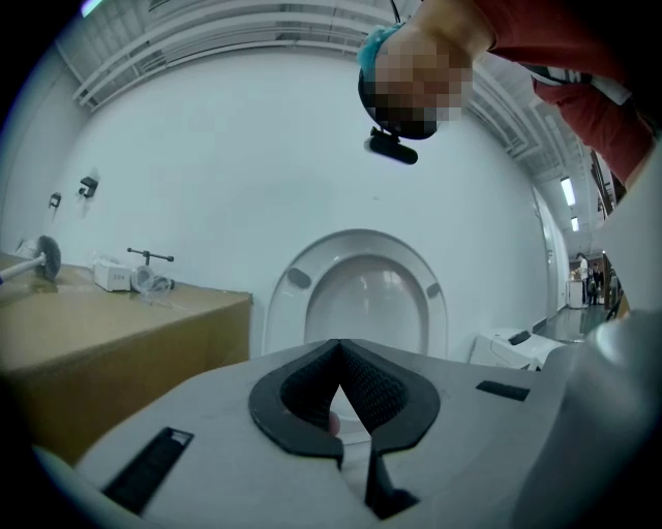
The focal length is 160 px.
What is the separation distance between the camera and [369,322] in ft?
0.878

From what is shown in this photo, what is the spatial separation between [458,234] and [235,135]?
1113 millimetres

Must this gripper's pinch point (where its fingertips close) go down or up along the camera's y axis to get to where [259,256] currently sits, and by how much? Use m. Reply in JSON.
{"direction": "up", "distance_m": 0.073}

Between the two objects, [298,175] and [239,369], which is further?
[298,175]

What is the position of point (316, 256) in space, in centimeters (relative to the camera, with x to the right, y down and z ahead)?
(-3.2, -1.1, 26.3)

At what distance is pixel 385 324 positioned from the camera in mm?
272

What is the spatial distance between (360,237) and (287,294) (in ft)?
0.550

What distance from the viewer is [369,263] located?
0.937 feet

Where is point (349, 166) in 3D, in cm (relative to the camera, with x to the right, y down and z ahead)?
(5.5, -38.3, 56.1)

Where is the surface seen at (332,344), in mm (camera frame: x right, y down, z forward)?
(-2, 55, 98)

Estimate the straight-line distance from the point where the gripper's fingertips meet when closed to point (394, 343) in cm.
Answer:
21.3

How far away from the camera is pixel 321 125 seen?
22.35 inches

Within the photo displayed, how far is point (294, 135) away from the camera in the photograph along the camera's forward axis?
1.754 feet

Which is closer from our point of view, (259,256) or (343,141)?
(259,256)

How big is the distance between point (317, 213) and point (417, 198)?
446 millimetres

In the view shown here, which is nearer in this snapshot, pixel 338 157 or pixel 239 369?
pixel 239 369

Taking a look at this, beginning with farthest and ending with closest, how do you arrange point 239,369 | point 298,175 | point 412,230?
point 412,230 → point 298,175 → point 239,369

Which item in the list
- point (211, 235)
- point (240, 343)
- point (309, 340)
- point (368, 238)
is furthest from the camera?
point (211, 235)

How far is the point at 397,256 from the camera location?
0.297m

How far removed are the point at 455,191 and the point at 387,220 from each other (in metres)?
0.526

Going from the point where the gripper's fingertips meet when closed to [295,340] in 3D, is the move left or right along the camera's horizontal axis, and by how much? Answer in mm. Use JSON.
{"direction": "left", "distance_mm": 69}

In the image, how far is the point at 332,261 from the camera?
0.266 metres

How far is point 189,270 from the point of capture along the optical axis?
0.400 metres

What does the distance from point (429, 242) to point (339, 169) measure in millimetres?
467

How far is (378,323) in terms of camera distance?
27.0cm

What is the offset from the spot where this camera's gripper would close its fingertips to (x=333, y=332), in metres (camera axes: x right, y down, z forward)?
(-0.011, 0.063, 0.140)

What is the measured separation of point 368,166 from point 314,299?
590 mm
